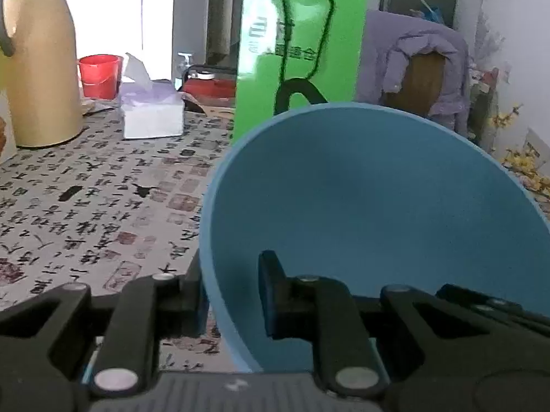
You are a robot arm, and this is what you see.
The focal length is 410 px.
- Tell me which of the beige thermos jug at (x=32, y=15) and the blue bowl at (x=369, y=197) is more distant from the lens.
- the beige thermos jug
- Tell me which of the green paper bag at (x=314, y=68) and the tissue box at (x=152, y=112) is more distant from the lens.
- the tissue box
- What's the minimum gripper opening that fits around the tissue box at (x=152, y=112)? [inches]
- 4.2 inches
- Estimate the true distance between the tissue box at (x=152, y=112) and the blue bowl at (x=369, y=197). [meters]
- 0.538 meters
